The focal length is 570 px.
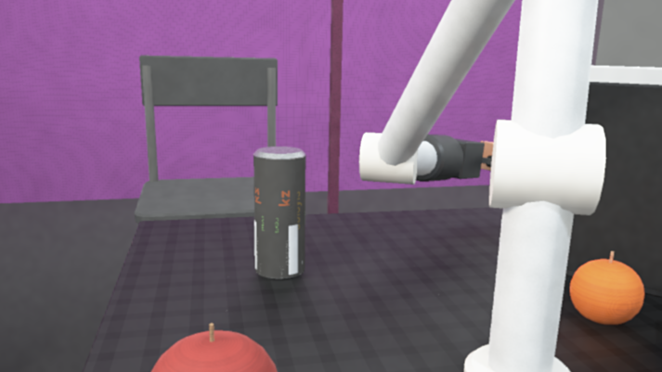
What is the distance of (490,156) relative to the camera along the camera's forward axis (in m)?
0.749

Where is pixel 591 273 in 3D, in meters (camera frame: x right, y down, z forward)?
(0.230, 0.077, 0.494)

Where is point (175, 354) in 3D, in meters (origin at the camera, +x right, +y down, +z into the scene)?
(-0.086, 0.094, 0.314)

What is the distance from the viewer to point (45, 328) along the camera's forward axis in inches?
71.12

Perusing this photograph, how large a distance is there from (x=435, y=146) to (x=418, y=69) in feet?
0.615

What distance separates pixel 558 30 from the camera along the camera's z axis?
1.022 ft

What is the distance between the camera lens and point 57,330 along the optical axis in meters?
1.796

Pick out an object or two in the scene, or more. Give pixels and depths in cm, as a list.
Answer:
- can (279, 211): 56.9 cm

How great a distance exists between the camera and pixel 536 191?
0.318m

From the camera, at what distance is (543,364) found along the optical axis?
348mm

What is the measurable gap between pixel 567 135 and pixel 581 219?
0.303 m

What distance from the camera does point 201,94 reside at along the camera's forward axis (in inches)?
71.06

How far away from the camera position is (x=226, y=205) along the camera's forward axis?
1.559 m
